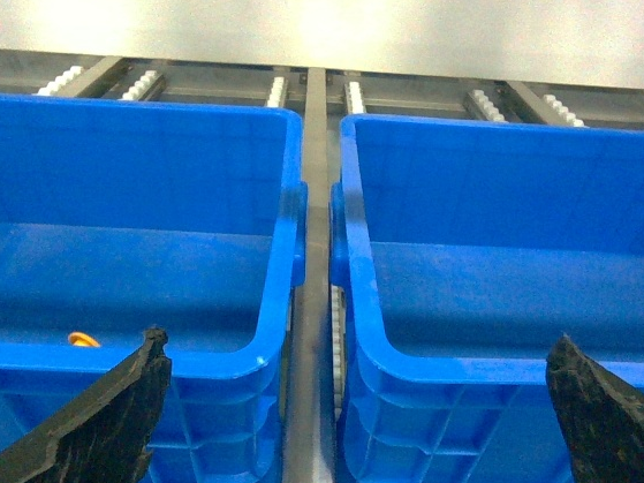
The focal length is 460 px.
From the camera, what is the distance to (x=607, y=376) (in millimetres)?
85

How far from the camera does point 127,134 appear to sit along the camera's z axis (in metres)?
0.469

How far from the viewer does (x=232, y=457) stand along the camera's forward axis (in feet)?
0.922

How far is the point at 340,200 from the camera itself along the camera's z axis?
38.1cm

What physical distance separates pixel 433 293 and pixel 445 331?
0.050 meters

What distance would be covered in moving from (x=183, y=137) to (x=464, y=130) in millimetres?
286

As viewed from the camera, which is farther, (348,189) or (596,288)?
(596,288)

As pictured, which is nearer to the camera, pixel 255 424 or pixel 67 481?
pixel 67 481

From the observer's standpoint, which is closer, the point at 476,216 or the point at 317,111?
the point at 476,216

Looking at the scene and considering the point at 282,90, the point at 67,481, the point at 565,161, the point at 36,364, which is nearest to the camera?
the point at 67,481

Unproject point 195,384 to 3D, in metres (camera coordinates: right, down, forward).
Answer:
(-0.061, 0.069, 0.220)

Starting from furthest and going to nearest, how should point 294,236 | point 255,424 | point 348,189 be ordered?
point 348,189 > point 294,236 > point 255,424

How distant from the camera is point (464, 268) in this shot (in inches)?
21.15

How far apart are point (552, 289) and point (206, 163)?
0.407m

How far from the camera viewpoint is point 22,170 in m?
0.497

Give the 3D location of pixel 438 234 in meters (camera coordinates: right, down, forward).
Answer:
(0.139, -0.008, 0.553)

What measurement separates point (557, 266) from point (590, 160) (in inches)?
5.08

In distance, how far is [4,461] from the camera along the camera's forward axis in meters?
0.064

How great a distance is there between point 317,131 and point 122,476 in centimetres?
74.1

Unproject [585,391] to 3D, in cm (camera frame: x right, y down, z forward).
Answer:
(5.0, 2.9, 8.7)

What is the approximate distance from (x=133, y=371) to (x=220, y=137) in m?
0.412

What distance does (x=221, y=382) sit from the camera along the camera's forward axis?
214 millimetres

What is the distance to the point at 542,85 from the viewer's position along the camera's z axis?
3.529 feet
